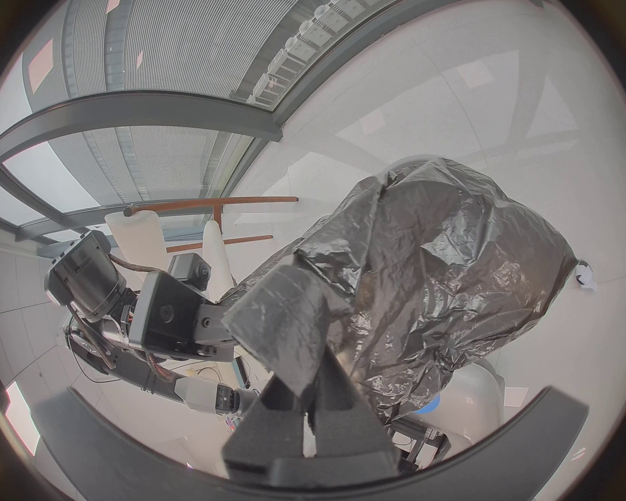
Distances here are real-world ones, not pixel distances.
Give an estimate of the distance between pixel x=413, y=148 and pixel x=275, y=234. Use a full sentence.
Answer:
A straight line from pixel x=413, y=148 to pixel x=275, y=234 would be 82.1 centimetres long.
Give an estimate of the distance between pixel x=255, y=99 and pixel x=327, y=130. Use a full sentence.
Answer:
A straight line from pixel x=255, y=99 to pixel x=327, y=130 would be 45.7 centimetres long.
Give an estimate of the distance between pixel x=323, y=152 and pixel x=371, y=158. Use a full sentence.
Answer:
A straight line from pixel x=323, y=152 to pixel x=371, y=158 would be 23.6 centimetres long.
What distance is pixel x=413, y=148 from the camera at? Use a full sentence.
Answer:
The distance from the camera to pixel x=413, y=148 comes out to 41.7 centimetres.
